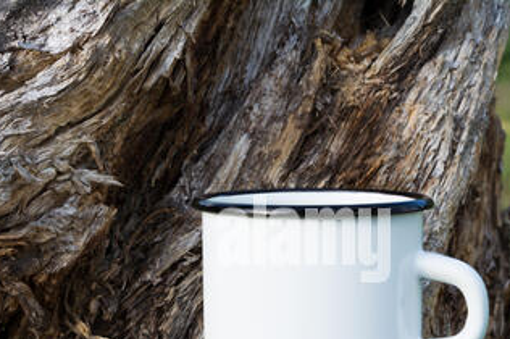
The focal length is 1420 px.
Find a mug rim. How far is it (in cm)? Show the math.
Pixel: (296, 207)
Endpoints: (192, 200), (431, 200)
Apparent span = 431 - 192 = 239 px
Actual span ≈ 8.8 cm
Depth = focal length · actual span / apparent span = 1420 · 8.8 / 239 = 52.3 cm
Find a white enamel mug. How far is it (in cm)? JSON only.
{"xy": [320, 309], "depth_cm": 51.1}
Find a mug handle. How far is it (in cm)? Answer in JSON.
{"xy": [472, 301], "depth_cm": 52.4}
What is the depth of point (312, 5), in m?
0.643
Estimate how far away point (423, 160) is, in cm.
62.8
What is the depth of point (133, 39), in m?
0.567
